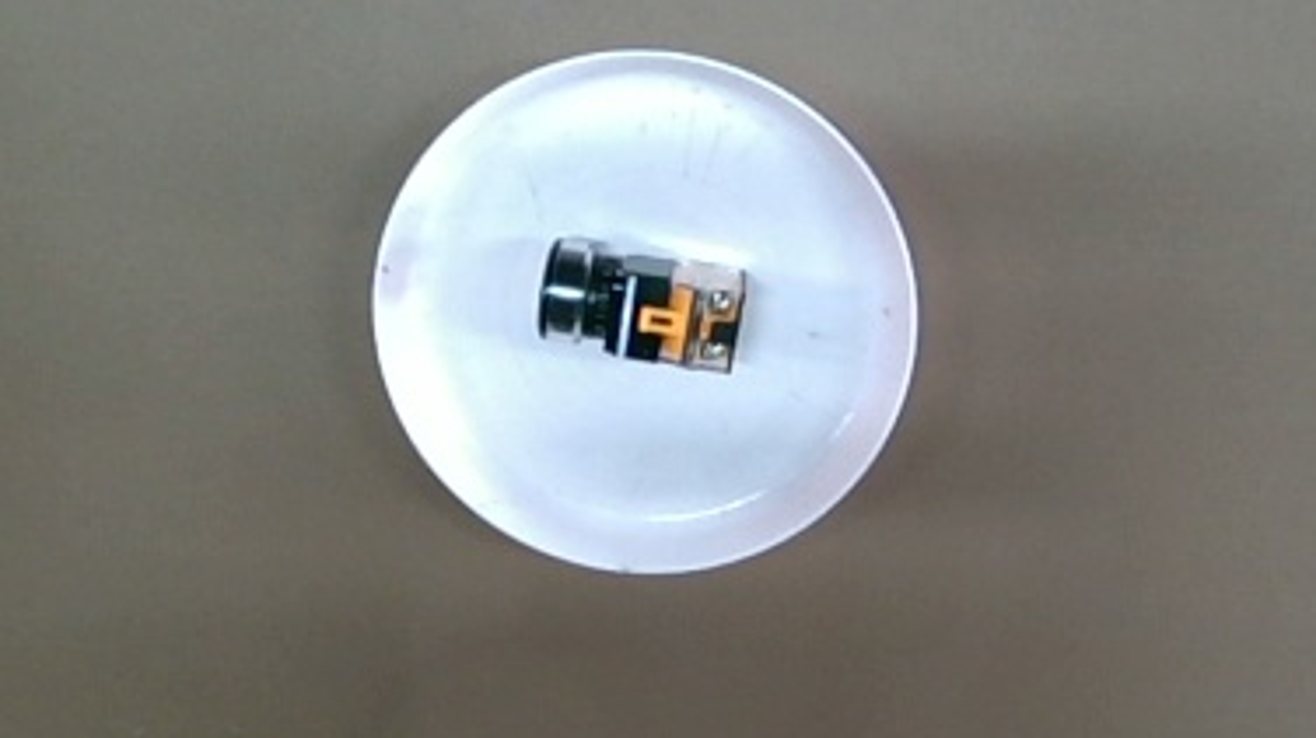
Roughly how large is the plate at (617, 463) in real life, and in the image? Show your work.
Actual size ~ 18.5 cm
Opposite edges: (376, 313), (915, 313)
Apparent size = 915 - 376 = 539 px
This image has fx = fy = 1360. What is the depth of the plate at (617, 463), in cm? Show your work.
Depth = focal length * actual size / apparent size = 1360 * 18.5 / 539 = 46.7 cm
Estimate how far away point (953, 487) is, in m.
0.512
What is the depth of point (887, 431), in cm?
48.2
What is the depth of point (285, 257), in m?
0.471
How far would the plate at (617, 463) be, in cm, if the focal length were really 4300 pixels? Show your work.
Depth = focal length * actual size / apparent size = 4300 * 18.5 / 539 = 147.6 cm
